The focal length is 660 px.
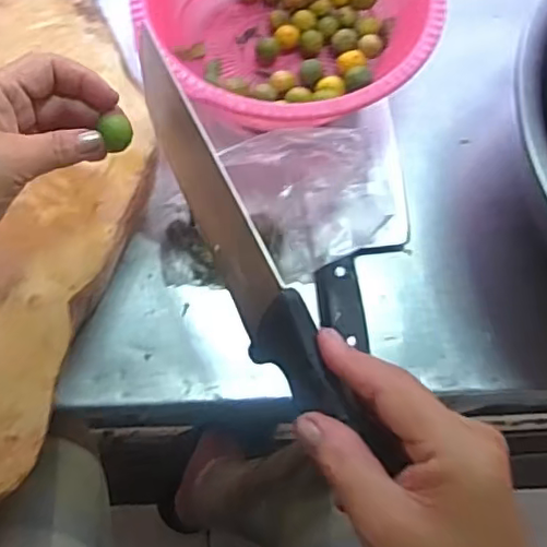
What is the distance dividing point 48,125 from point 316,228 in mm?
232

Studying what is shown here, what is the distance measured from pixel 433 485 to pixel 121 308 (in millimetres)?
288

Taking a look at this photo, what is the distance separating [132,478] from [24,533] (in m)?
0.490

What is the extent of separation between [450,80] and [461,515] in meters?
0.430

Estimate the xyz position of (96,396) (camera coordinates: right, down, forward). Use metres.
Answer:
(-0.132, 0.090, 0.478)

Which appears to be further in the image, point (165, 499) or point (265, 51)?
point (165, 499)

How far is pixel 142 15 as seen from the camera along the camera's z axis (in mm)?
484

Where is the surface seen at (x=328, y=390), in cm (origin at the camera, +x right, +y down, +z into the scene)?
(2.4, 5.5, 32.9)

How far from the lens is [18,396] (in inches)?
14.86

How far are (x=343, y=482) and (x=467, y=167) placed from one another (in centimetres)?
35.1

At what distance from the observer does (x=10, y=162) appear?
1.055ft

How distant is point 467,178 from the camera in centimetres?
56.7

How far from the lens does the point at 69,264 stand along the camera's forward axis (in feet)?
1.334

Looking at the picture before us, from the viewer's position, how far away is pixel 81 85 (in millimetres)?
357

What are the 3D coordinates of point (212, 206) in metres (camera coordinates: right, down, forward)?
(-0.036, -0.039, 0.368)

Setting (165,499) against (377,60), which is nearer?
(377,60)

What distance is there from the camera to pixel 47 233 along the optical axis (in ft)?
1.342

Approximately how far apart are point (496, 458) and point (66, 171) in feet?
0.998

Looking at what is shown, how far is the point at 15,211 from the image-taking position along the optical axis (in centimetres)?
40.8

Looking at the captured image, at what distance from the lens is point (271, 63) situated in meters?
0.574
